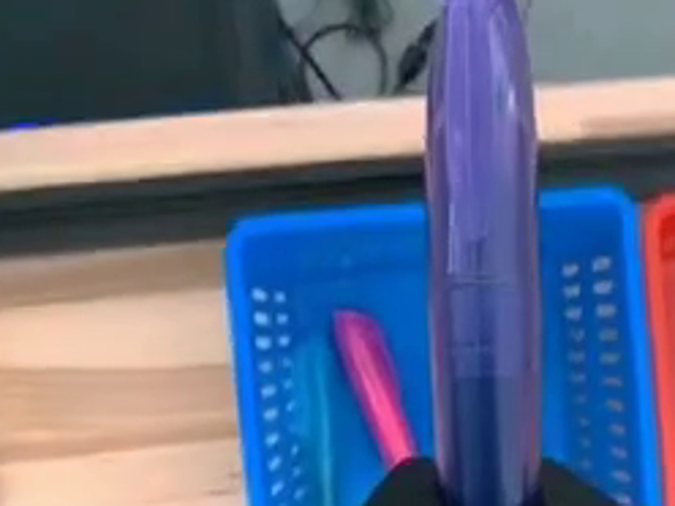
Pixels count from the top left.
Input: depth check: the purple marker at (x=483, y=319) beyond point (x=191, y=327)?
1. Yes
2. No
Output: 2. No
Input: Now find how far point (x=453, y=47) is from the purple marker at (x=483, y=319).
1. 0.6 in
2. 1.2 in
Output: 2. 1.2 in
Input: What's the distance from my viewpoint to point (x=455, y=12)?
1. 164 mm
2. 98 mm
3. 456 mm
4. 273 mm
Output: 2. 98 mm
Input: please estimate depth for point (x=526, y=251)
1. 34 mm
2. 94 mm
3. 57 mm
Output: 2. 94 mm
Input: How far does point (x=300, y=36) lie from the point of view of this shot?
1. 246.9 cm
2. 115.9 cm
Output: 2. 115.9 cm
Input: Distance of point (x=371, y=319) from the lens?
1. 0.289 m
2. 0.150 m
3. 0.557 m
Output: 1. 0.289 m
